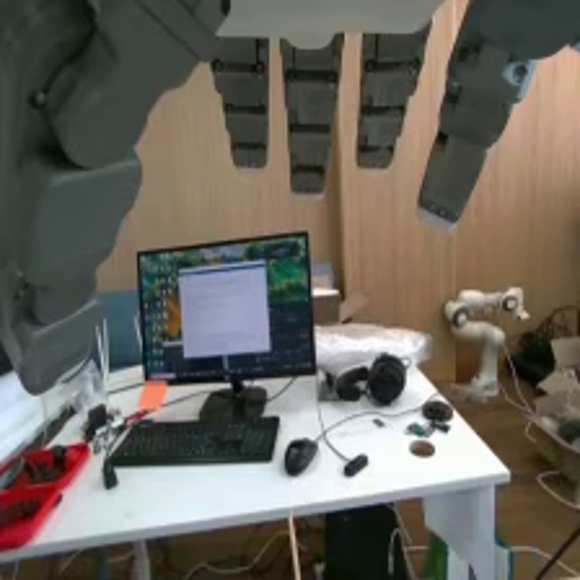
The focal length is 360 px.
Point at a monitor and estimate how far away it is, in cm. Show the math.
Position in the image: (226, 312)
Endpoints: (144, 332), (312, 322)
Size in pixels = sqrt((312 - 144)^2 + (332 - 322)^2) = 168 px
Real size: about 52.9 cm
Depth = focal length * real size / size in pixels = 360 * 52.9 / 168 = 113.4 cm
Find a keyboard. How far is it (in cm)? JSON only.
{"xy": [195, 441], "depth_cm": 95.4}
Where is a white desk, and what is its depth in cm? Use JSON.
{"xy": [337, 485], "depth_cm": 77.7}
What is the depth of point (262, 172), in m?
2.692
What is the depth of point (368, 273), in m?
2.614
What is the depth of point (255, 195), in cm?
270.8
